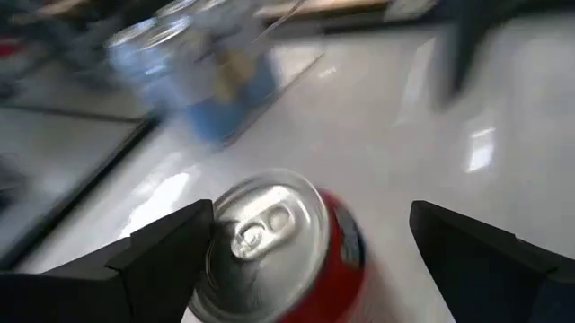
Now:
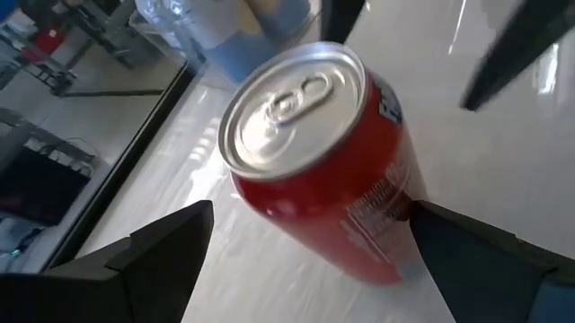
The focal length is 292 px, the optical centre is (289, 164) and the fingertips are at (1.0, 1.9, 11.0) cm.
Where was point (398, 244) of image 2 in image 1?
out of view
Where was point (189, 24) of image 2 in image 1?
[166, 82]
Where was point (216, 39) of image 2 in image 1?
[191, 100]
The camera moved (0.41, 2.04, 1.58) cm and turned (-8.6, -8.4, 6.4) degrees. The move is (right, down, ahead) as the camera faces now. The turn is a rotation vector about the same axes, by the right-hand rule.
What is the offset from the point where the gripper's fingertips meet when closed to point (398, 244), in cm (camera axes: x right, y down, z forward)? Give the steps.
Same point in image 1: out of view, so can't triangulate
Depth ≈ 11.8 cm
Right of the camera = (x − centre x) × depth / focal length = (398 − 289) × 11.8 / 292 = 4.4 cm
Down from the camera = (y − centre y) × depth / focal length = (244 − 164) × 11.8 / 292 = 3.2 cm
From the fingertips = (right, down, depth) − fingertips = (4.4, 3.2, 11.8) − (1.0, 1.9, 11.0) = (3.4, 1.3, 0.8) cm
If I closed now, would that point be between the fingertips? maybe
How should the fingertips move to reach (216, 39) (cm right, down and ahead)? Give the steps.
Same point in image 1: (191, 100)
Lens distortion: small
Without the rotation = (191, 100) rotated by (8.6, 8.4, -6.4) degrees = (225, 65)
Disparity in y = 65 − 39 = 26 px
Pixels from centre = 65 − 164 = -99 px
Depth = (focal length × move down − pixels from centre × move ahead) / disparity = (292 × 2.04 − (-99) × 1.58) / 26 = (595.68 − (-156.42)) / 26 = 752.1 / 26 = 28.9 cm
Right of the camera = (x − centre x) × depth / focal length = (216 − 289) × 28.9 / 292 = -7.2 cm
Down from the camera = (y − centre y) × depth / focal length = (39 − 164) × 28.9 / 292 = -12.4 cm
From the fingertips = (right, down, depth) − fingertips = (-7.2, -12.4, 28.9) − (1.0, 1.9, 11.0) = (-8.2, -14.3, 17.9) cm
If I closed now, would that point be between the fingertips? no
